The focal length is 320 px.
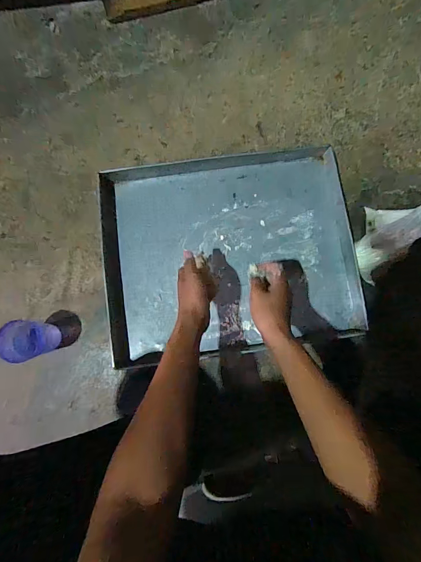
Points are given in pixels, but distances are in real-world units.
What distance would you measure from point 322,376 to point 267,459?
1.038ft

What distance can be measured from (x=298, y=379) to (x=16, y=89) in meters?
0.885

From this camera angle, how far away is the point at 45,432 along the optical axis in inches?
26.82

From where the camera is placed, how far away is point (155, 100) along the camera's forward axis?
2.515 ft

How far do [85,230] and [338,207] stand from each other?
555mm

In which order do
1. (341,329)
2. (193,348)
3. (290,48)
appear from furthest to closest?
(290,48), (341,329), (193,348)

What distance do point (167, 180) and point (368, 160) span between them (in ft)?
1.541

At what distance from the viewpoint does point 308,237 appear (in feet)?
2.330

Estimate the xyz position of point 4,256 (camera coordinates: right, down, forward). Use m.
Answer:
(-0.449, -0.052, 0.736)

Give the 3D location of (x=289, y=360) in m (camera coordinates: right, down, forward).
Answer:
(0.111, 0.111, 0.449)

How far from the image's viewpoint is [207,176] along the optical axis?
73.0 cm

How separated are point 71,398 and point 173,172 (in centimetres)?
52.8

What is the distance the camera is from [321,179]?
0.713 meters

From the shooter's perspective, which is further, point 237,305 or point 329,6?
point 329,6

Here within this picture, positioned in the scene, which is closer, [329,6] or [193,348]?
[193,348]

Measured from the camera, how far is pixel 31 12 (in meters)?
0.805

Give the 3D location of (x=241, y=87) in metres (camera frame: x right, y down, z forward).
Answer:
(0.076, -0.457, 0.760)

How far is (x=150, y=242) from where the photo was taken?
2.374 ft

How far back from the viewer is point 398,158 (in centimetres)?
73.7

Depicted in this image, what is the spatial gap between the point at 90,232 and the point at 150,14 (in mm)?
568

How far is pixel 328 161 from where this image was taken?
2.334 ft

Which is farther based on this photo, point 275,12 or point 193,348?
point 275,12

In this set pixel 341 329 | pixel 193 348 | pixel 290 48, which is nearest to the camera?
pixel 193 348
